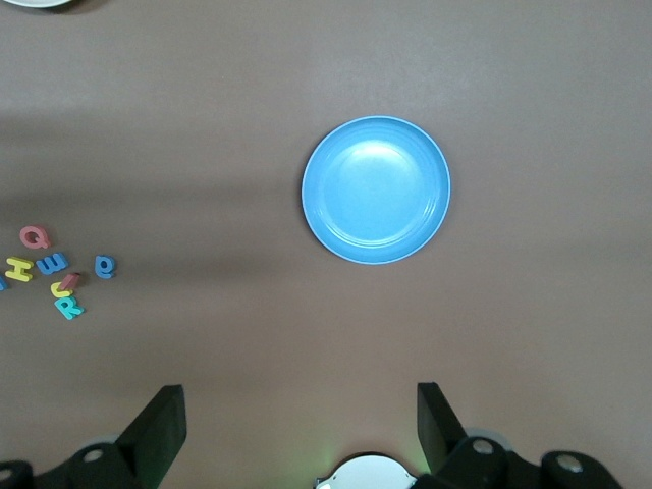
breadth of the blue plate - 19.6 centimetres
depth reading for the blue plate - 53.7 centimetres
